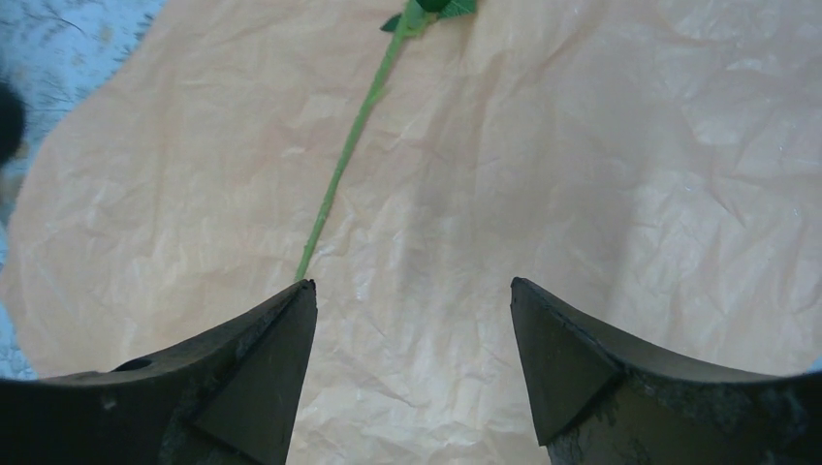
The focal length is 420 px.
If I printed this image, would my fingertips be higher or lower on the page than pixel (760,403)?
higher
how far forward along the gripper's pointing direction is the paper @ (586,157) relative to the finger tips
10.7 cm
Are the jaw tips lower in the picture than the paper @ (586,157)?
yes
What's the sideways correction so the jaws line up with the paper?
right: 9.9 cm
